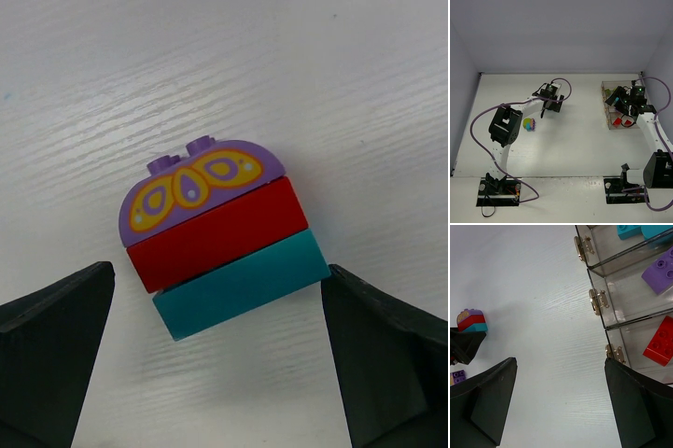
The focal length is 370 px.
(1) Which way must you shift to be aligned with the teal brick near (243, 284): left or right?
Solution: right
